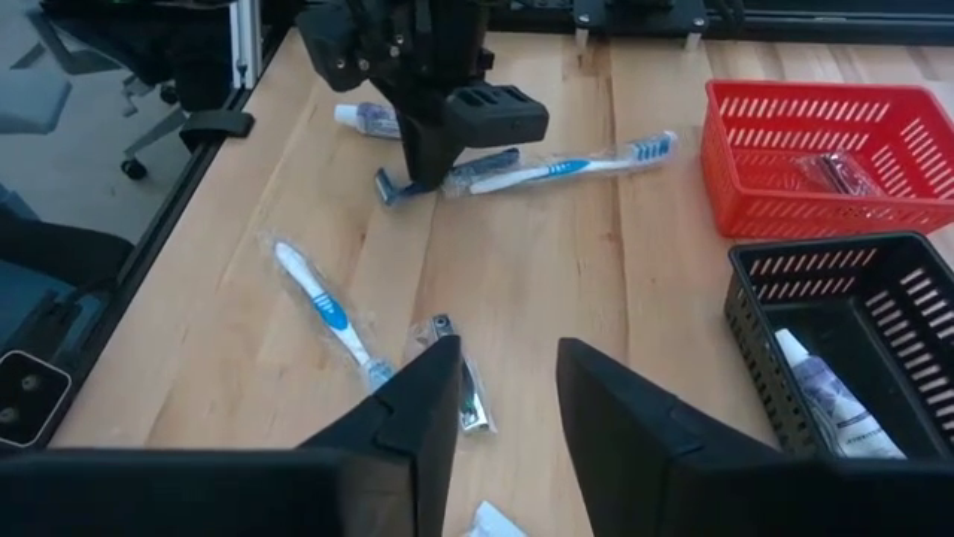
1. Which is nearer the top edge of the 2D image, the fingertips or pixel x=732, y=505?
The fingertips
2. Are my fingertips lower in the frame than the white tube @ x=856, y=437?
No
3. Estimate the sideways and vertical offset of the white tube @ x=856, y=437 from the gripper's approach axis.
0.183 m to the right, then 0.109 m down
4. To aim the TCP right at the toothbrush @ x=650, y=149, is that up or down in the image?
Up
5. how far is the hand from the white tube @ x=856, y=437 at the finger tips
0.237 m
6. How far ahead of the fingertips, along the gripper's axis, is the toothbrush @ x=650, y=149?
0.292 m
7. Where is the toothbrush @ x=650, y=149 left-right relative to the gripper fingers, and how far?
0.127 m to the right
